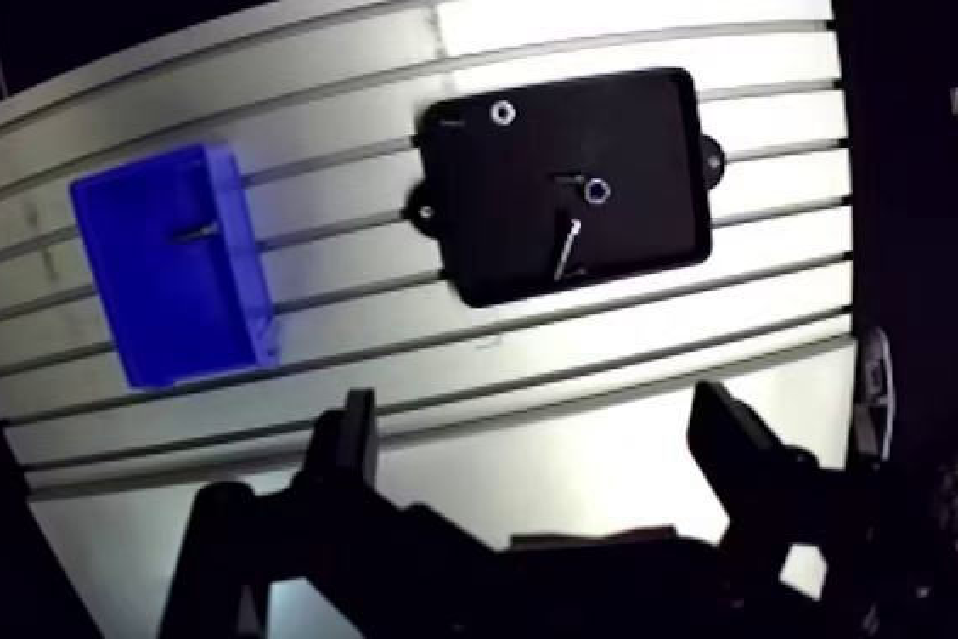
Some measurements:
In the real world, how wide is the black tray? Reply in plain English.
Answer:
Around 15.1 centimeters across.
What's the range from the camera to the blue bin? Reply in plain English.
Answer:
I'd say 48.5 centimeters.
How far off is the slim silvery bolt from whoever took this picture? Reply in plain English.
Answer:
It's 46.2 centimeters away.
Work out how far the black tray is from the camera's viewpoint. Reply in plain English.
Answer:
45.1 centimeters from the camera.
